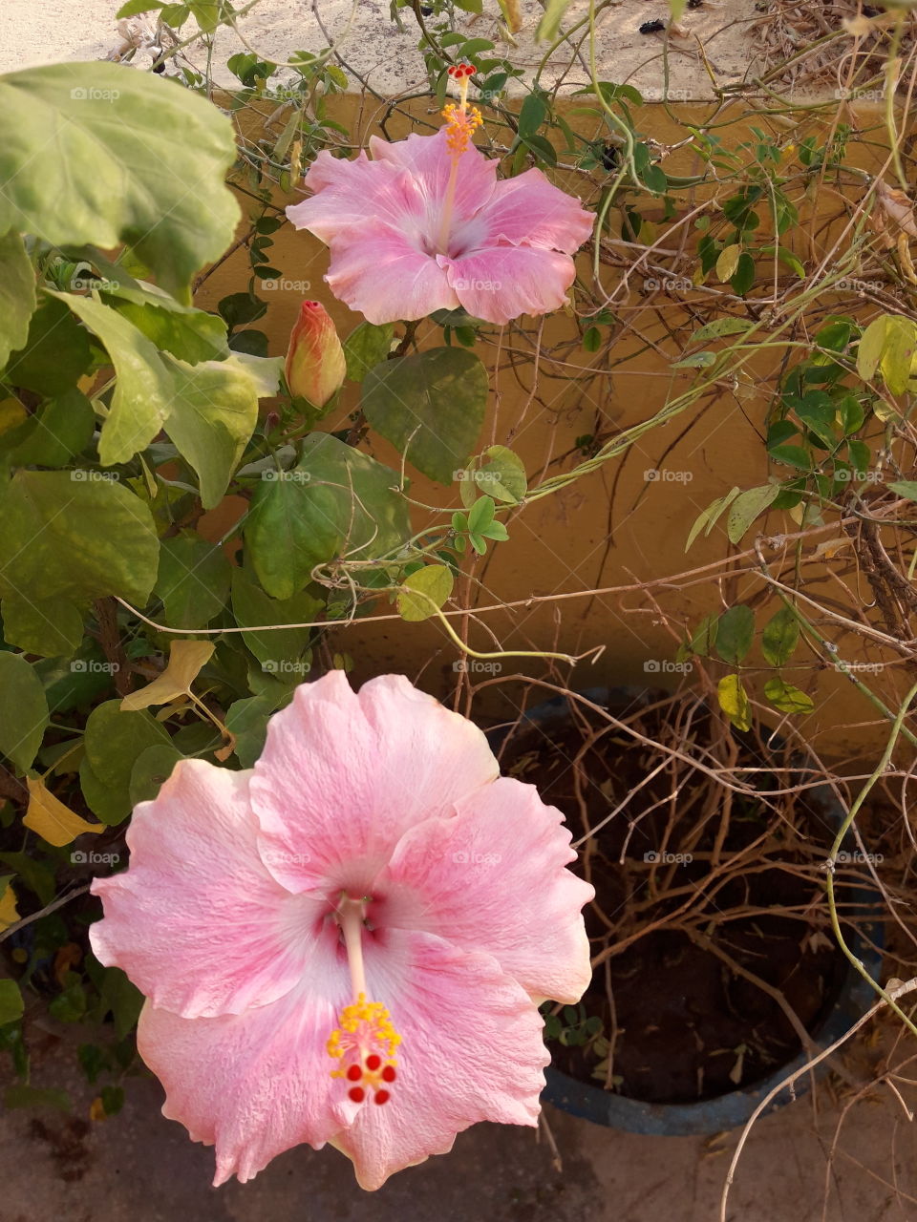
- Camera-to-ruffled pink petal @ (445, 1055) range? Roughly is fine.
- It's about 47 centimeters away.
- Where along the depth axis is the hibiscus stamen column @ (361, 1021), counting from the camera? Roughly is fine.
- The depth is 45 centimeters.
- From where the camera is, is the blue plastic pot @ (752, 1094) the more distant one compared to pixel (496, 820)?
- yes
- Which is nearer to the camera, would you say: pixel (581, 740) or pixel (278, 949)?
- Pixel (278, 949) is nearer the lens.
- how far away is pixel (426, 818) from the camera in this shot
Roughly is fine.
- About 46 centimeters.
